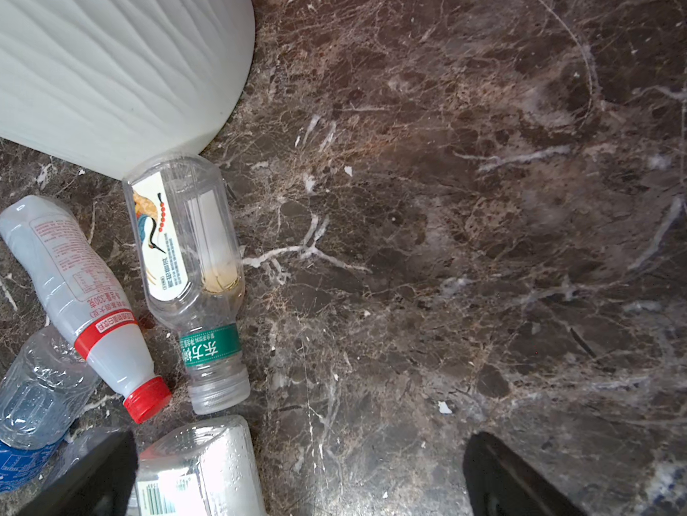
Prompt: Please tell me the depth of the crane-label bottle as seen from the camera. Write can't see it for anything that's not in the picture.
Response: 0.20 m

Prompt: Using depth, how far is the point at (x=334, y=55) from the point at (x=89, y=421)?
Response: 0.36 m

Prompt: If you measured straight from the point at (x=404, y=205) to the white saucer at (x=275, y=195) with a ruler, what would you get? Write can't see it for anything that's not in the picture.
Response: can't see it

